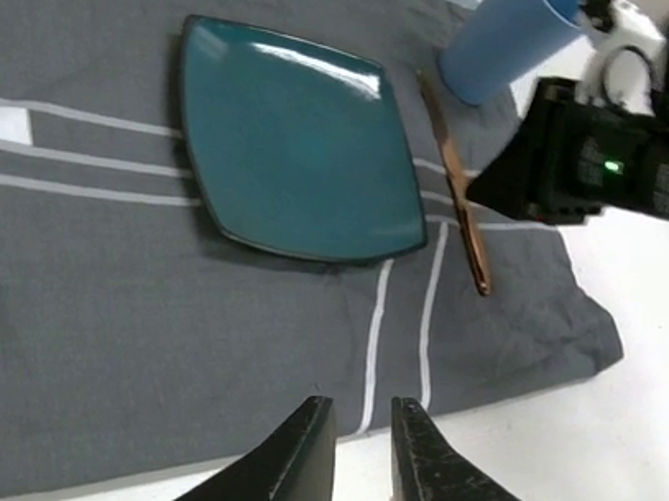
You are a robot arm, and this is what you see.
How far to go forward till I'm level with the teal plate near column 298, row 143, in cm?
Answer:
31.3cm
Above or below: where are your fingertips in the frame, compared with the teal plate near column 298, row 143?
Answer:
below
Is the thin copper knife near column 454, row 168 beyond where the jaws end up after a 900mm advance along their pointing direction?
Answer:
nope
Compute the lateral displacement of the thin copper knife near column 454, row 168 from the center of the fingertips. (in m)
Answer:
0.068m to the right
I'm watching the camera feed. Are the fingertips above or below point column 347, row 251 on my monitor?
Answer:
below
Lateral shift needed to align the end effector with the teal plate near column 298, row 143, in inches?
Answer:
2.1in to the left
